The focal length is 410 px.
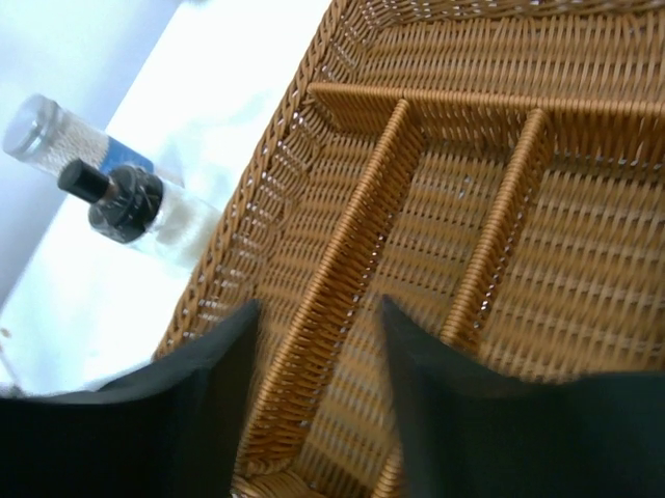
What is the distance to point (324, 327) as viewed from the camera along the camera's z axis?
0.857ft

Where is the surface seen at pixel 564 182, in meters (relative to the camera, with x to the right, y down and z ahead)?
(0.141, -0.043, 0.248)

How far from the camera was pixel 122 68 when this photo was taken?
65.2 cm

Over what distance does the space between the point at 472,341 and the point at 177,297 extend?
0.928 feet

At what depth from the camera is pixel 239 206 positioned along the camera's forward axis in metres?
0.306

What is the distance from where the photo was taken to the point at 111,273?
462mm

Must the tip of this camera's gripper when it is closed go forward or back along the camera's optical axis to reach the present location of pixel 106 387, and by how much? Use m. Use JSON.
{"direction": "back", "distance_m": 0.078}

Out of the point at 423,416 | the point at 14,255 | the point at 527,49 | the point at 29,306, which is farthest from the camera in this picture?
the point at 14,255

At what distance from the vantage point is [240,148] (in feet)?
1.393

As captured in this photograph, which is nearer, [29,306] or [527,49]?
[527,49]

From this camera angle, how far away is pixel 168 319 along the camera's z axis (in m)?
0.388

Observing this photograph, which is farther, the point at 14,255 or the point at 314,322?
the point at 14,255

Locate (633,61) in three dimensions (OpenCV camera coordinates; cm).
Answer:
(18.7, -11.9, 25.2)

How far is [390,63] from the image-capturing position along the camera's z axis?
1.151 feet

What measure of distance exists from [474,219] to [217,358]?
0.220 m

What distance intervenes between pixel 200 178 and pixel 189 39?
26.2cm

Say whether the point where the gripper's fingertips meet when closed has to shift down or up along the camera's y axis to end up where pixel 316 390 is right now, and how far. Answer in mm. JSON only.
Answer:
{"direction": "down", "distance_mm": 73}

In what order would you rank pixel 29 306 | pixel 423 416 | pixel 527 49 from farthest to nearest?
pixel 29 306, pixel 527 49, pixel 423 416

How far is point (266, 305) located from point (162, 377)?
249 mm

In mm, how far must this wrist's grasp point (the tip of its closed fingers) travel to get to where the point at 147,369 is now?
74

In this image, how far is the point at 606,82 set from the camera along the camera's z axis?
25.5 cm

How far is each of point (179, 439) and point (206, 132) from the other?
45.1 cm

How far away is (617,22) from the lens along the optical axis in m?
0.263

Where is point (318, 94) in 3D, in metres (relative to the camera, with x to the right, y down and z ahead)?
(-0.012, -0.121, 0.311)

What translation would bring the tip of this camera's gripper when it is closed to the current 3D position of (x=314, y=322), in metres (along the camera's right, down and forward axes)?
(-0.007, 0.024, 0.104)

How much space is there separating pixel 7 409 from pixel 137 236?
0.973ft

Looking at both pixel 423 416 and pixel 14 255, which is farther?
pixel 14 255
